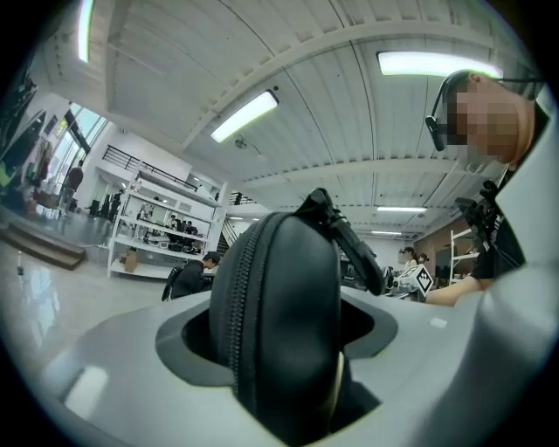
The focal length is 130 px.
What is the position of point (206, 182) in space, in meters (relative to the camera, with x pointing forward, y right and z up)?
(7.954, -4.845, 2.721)

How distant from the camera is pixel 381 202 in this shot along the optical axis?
317.7 centimetres

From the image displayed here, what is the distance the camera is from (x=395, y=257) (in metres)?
4.85

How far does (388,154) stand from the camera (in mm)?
1658

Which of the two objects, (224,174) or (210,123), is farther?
(224,174)

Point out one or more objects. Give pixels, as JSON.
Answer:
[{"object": "case", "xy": [284, 297]}]

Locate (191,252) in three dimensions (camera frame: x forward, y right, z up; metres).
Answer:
(2.502, -1.883, -0.651)

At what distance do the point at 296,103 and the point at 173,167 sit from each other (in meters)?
8.28

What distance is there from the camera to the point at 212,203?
112.83 inches

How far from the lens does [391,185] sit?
2344 mm

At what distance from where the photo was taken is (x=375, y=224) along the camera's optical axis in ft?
15.77

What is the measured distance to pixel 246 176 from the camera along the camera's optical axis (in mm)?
3534

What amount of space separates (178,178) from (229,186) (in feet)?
19.40

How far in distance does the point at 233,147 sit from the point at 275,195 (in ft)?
7.38

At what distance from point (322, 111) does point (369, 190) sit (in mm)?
2312

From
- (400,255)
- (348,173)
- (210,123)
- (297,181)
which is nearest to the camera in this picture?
(210,123)

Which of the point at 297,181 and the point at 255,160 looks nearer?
the point at 255,160

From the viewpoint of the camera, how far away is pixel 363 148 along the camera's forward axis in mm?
1743
